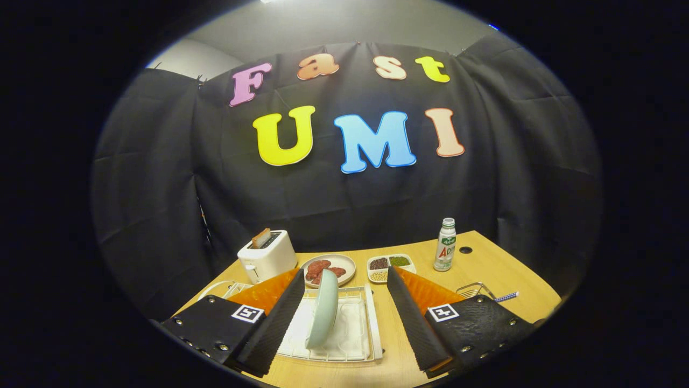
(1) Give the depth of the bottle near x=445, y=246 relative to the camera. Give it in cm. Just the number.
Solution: 41.6
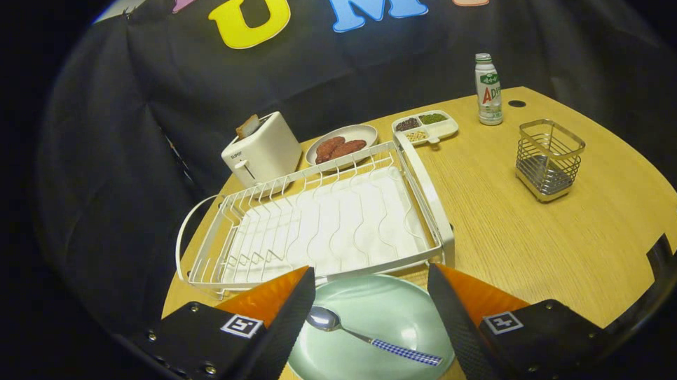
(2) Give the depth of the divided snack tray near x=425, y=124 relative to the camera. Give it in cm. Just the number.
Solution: 49.8
